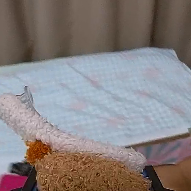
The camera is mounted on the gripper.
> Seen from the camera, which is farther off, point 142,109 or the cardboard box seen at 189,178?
Point 142,109.
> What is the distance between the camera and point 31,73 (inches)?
About 29.5 inches.
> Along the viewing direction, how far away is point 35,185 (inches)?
About 3.7 inches.
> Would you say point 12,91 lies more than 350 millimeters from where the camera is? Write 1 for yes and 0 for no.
1
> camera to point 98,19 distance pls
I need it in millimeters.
About 717 millimeters.
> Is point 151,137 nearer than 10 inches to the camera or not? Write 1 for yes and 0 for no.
0
